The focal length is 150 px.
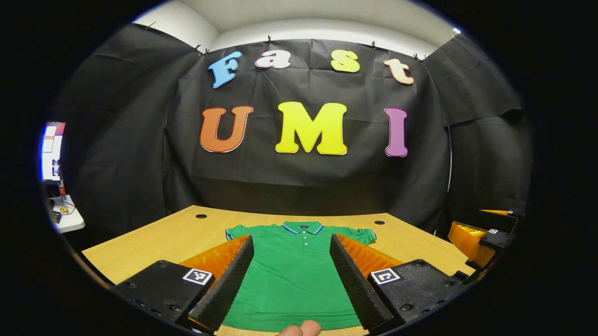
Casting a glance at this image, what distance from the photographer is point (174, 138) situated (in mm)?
631

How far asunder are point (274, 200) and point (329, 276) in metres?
0.47

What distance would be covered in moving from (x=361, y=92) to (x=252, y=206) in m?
0.85

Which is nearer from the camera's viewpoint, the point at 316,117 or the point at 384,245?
the point at 384,245

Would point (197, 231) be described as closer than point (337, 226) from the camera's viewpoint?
Yes

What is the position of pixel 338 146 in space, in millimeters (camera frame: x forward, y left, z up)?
(639, -183, 117)

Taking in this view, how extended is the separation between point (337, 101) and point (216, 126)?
612 mm

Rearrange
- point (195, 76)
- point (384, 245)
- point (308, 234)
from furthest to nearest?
point (195, 76) → point (308, 234) → point (384, 245)

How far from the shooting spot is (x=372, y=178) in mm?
652

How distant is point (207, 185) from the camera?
2.166ft

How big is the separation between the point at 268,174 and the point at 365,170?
1.443 ft

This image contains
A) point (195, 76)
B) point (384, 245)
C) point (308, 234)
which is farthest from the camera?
point (195, 76)

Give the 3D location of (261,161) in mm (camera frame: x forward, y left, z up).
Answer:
(646, 160, 44)

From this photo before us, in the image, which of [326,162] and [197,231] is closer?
[197,231]

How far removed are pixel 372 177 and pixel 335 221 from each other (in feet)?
0.95

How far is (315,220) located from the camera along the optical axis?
61.9 cm

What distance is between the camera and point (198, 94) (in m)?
0.63

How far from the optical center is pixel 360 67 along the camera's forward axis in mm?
623

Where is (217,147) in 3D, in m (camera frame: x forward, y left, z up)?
(0.646, 0.386, 0.125)

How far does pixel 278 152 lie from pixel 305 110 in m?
0.25

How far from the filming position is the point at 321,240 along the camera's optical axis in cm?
42.3

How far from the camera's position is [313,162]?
2.110 ft

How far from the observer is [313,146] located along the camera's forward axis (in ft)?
2.10
